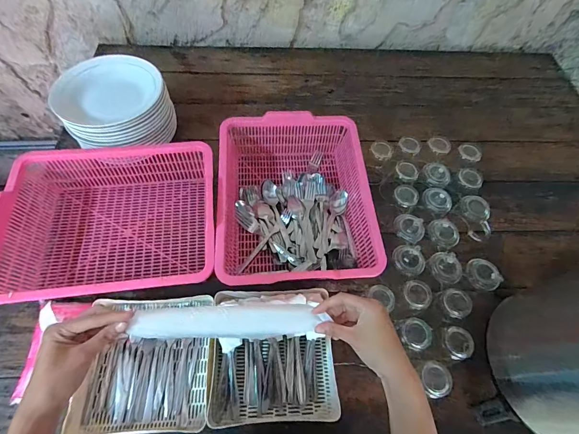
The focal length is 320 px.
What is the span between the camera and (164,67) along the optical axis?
918 mm

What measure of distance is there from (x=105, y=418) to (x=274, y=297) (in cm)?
34.1

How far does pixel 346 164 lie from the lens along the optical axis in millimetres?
744

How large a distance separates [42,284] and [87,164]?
0.876ft

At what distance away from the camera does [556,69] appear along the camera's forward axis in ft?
3.415

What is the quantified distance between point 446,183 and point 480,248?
0.532 feet

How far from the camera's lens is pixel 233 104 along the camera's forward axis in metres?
0.891

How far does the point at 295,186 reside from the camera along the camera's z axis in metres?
0.723

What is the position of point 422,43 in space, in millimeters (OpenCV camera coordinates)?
(448, -581, 1060)

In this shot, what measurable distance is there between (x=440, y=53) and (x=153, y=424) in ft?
4.257

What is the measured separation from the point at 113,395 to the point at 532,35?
148.4cm

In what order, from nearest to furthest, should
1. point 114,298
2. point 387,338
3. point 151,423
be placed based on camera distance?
point 387,338, point 151,423, point 114,298

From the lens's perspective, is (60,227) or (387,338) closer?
(387,338)

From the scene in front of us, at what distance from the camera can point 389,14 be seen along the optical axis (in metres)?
0.960

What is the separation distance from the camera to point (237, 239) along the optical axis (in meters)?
0.681

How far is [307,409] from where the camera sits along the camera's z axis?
0.545 meters

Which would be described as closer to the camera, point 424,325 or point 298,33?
point 424,325

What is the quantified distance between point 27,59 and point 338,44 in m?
1.055

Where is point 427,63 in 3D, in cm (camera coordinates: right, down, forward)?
(45.2, -50.3, 103.8)

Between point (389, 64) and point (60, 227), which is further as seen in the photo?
point (389, 64)

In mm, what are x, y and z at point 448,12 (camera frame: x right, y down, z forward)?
(480, -618, 953)

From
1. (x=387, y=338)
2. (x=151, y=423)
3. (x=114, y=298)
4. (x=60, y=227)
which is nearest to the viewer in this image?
(x=387, y=338)

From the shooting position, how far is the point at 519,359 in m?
0.474
